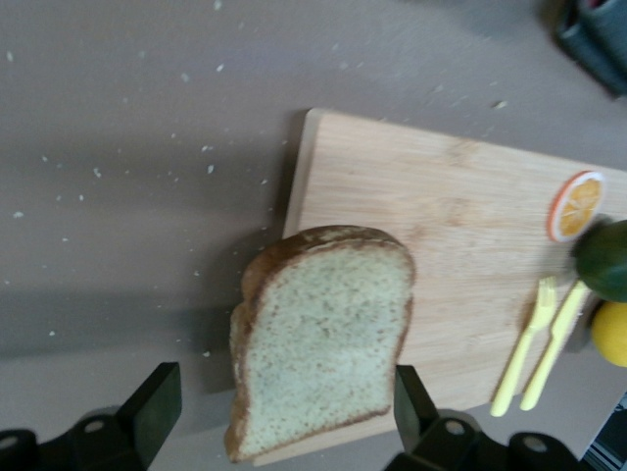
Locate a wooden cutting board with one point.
(441, 216)
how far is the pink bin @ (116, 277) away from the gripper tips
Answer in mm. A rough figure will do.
not found
